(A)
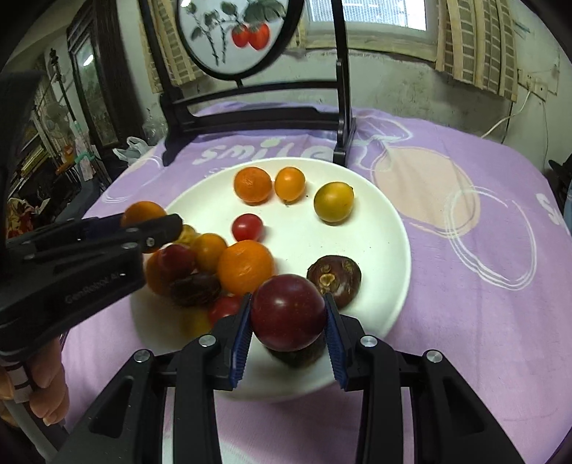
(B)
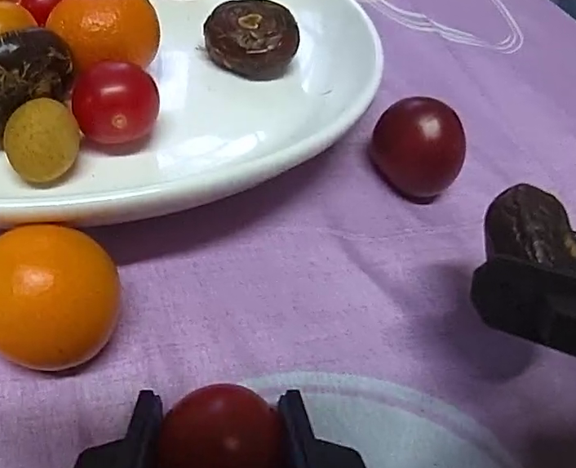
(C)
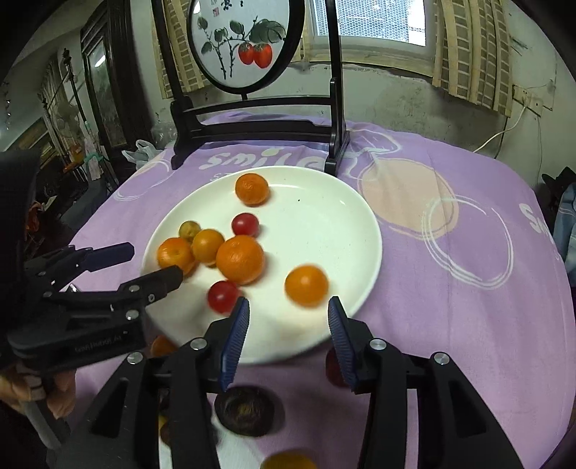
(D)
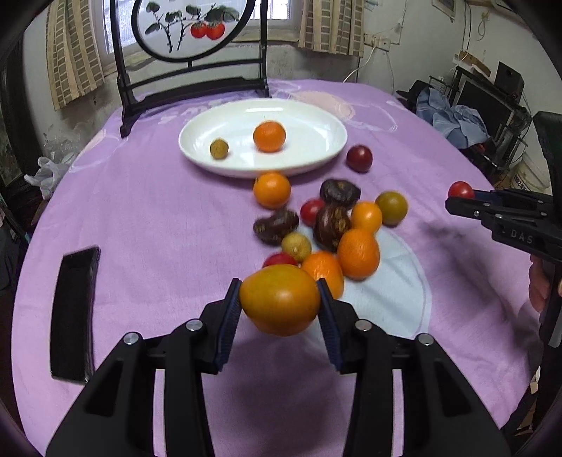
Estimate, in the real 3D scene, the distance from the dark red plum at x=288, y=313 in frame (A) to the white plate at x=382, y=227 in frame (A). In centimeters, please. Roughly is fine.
14 centimeters
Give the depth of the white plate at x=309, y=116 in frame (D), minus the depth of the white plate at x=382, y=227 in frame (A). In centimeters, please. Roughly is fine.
17 centimeters
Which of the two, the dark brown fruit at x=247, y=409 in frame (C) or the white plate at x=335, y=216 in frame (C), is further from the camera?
The white plate
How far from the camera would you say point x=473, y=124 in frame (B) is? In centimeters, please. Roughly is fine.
25 centimeters
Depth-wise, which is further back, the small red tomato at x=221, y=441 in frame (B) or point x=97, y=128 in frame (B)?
Point x=97, y=128 in frame (B)
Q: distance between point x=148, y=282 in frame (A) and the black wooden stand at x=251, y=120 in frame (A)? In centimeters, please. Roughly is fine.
31 centimeters
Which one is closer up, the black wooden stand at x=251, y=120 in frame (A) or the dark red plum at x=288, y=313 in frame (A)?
The dark red plum
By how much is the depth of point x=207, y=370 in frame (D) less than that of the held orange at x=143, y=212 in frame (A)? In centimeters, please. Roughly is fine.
7 centimeters
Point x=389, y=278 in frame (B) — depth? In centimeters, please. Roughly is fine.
17 centimeters
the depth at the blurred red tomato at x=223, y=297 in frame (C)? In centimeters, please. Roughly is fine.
18 centimeters
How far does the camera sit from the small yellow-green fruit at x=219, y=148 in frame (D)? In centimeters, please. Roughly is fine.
27 centimeters
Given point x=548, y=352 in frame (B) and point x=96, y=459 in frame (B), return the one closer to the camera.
Point x=96, y=459 in frame (B)
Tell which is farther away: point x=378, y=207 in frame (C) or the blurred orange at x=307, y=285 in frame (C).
Point x=378, y=207 in frame (C)
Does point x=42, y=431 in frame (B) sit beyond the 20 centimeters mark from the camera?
No
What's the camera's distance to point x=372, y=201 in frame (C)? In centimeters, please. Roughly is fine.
27 centimeters
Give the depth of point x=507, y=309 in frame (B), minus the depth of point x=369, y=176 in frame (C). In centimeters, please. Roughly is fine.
-19 centimeters
